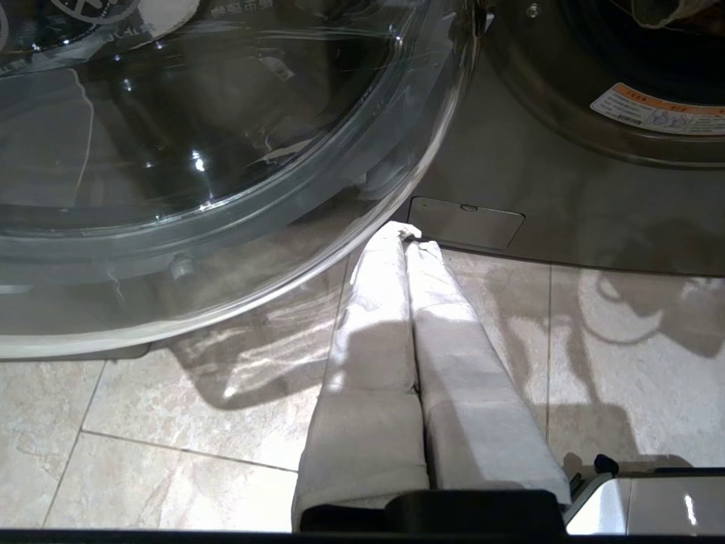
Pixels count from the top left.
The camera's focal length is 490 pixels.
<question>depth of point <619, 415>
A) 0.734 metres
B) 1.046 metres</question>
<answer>A</answer>
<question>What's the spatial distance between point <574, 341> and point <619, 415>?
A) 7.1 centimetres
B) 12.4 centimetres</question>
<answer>B</answer>
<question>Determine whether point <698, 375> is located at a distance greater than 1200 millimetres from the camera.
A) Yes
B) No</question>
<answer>B</answer>
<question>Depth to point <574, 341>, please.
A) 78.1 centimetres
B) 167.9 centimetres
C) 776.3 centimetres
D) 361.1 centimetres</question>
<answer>A</answer>
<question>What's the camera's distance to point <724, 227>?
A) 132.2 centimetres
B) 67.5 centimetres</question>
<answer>B</answer>
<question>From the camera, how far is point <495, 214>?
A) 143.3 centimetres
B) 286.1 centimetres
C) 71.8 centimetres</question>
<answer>C</answer>
